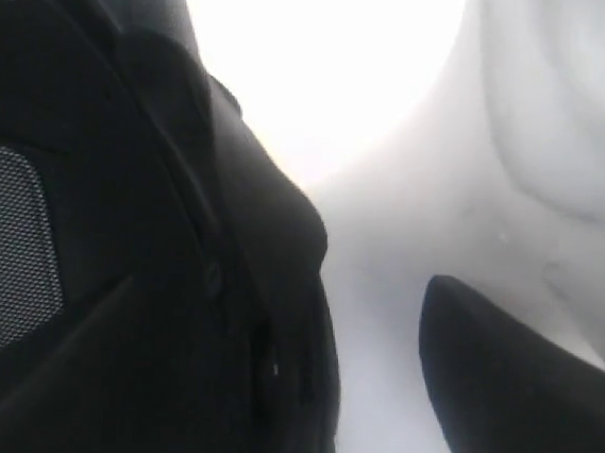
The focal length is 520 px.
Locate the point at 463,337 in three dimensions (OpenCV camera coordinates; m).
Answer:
(0.030, 0.021, 0.101)

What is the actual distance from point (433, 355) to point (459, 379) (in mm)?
13

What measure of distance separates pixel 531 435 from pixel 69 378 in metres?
0.069

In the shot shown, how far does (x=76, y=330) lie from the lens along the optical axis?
3.48 inches

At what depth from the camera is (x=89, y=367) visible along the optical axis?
9.1cm

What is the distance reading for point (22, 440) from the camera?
0.068m

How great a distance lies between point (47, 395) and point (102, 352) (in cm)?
2.2

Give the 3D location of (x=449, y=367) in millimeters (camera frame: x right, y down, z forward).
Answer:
(29, 28, 108)

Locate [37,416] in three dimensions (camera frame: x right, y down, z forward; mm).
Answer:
(-36, 26, 72)

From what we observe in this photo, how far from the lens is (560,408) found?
70 mm

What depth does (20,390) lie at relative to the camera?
2.71 inches

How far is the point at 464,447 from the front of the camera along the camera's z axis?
103mm

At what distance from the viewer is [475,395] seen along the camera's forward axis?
9.7cm

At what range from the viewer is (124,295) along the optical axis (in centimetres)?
10.7

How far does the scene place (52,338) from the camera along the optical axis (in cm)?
8.6
